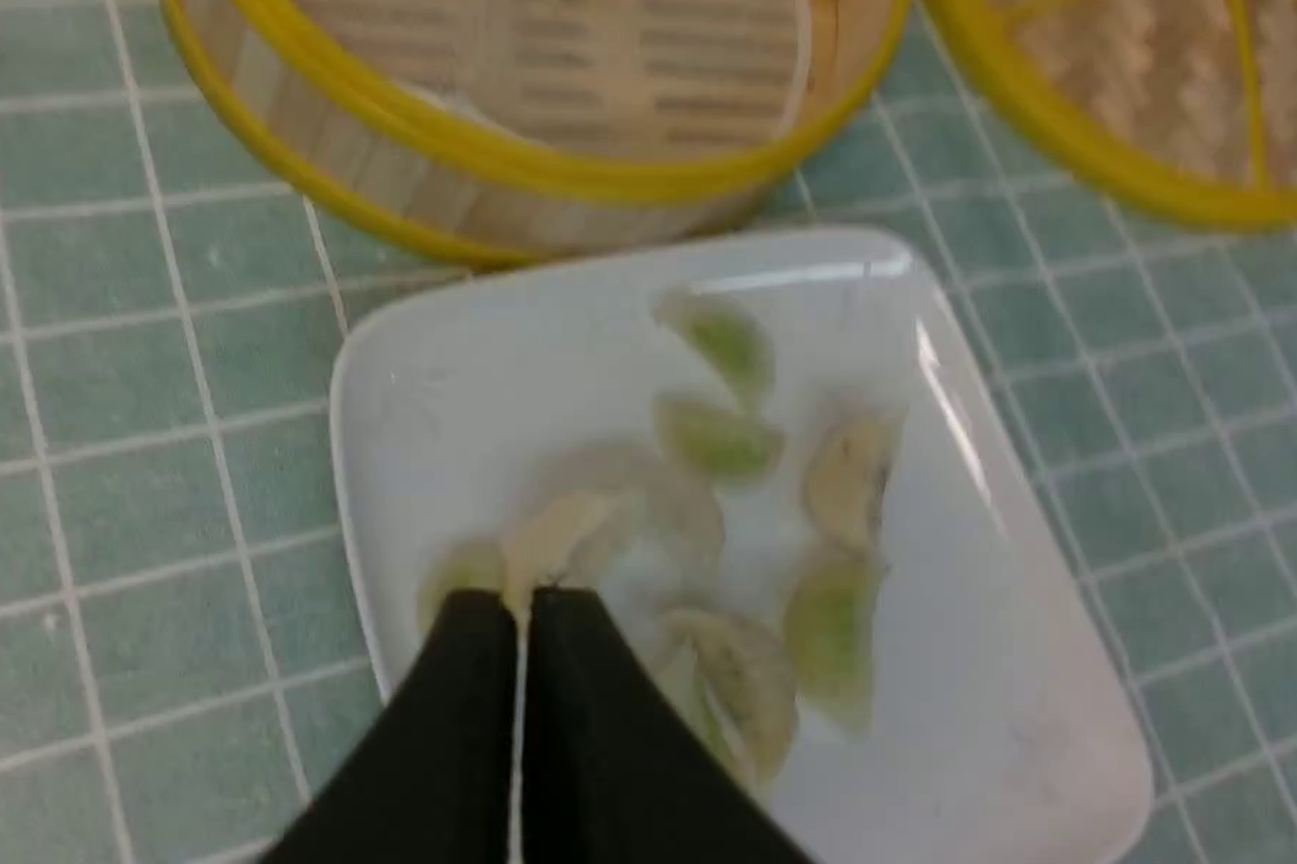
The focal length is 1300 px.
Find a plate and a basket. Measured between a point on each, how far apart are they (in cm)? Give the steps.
Plate: pixel (514, 366), depth ≈ 42.4 cm
Basket: pixel (540, 91), depth ≈ 45.7 cm
Difference in the image plane ≈ 9.7 cm
Depth difference = 45.7 - 42.4 = 3.3 cm
Total distance = √(difference in the image plane² + depth difference²) = √(9.7² + 3.3²) = 10.2 cm
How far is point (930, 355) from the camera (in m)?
0.469
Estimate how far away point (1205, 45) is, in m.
0.600
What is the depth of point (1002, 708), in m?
0.435
